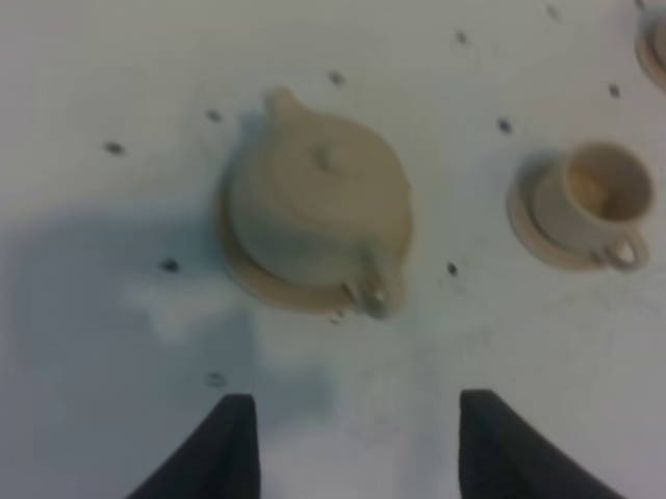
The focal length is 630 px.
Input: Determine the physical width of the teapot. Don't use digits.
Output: four inches
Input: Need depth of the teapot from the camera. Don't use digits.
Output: eleven inches
